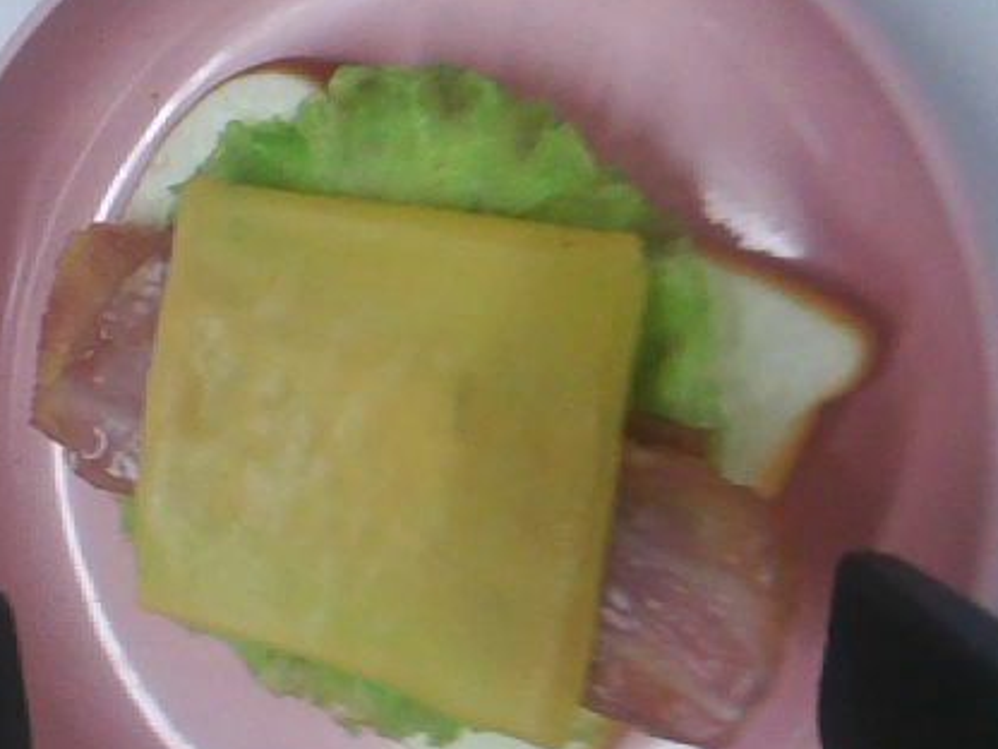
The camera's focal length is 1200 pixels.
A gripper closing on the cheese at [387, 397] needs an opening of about 8 cm.
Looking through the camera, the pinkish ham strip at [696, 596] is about 18 cm away.
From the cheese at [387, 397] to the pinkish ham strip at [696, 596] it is 6 cm.
